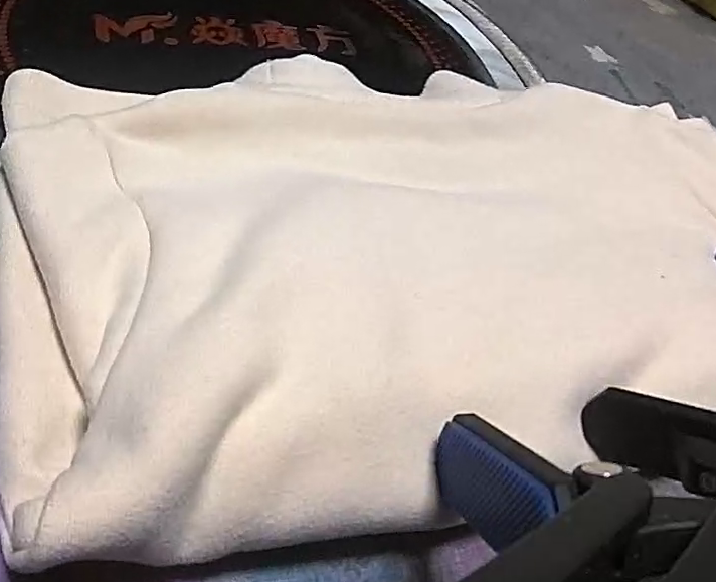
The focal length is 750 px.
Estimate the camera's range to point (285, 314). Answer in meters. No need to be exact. 0.16
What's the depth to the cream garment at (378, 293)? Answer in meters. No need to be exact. 0.17
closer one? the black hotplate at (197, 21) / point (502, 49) black hotplate at (197, 21)
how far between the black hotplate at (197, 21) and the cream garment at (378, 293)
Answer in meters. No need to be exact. 0.19
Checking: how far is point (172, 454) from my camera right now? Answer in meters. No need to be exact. 0.13
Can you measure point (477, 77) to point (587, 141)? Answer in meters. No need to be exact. 0.09
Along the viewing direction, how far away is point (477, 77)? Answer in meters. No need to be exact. 0.33
